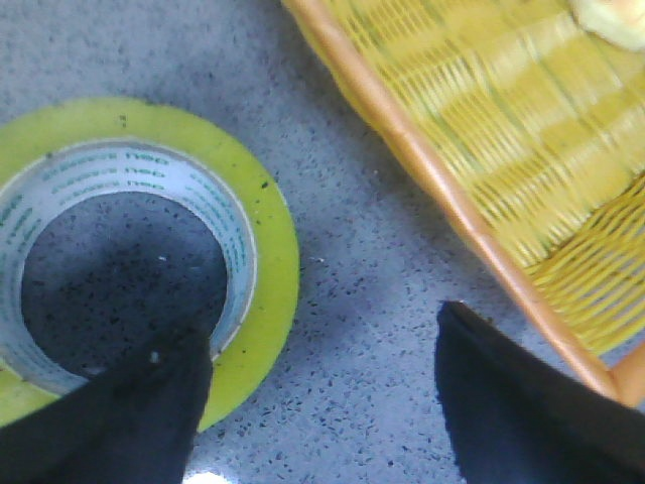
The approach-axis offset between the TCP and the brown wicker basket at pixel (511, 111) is 18 cm.
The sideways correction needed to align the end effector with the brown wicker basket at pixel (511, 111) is 11 cm right.
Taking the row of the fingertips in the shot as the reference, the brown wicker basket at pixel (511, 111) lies above it.
